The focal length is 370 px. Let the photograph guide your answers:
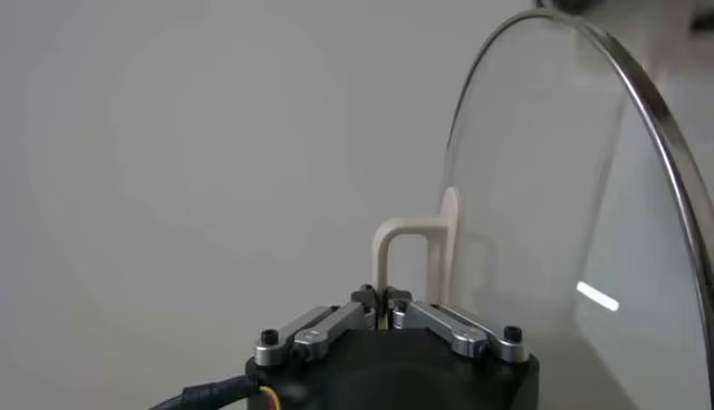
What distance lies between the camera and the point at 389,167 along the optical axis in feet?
1.95

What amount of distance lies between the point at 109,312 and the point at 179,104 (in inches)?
17.99

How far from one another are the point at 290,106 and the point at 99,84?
31.5 centimetres

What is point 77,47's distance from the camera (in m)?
0.57

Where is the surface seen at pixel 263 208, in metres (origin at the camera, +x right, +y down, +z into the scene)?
(-0.168, 0.001, 0.636)

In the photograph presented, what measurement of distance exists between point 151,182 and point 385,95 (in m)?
0.43

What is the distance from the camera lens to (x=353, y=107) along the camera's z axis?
1.869 ft

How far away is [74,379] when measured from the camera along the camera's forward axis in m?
0.80

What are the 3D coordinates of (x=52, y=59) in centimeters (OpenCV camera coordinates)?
(-49.2, -23.8, 58.0)

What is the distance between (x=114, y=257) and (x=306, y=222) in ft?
1.27

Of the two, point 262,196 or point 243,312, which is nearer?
point 262,196

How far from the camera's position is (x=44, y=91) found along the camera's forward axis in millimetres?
598

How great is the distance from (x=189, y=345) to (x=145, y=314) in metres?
0.11

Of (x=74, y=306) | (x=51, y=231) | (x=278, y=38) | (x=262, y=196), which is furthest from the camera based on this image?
(x=74, y=306)

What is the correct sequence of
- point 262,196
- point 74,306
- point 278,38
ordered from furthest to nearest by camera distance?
1. point 74,306
2. point 262,196
3. point 278,38

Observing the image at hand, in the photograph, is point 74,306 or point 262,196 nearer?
point 262,196

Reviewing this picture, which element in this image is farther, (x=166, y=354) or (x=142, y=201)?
(x=166, y=354)

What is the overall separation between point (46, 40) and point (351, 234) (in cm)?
57.3

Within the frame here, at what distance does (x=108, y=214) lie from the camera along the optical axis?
0.66 m

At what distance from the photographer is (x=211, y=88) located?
57.8 cm

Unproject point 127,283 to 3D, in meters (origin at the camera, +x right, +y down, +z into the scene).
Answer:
(-0.453, 0.146, 0.707)

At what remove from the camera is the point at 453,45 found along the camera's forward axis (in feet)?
1.74

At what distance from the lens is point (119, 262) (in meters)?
0.69
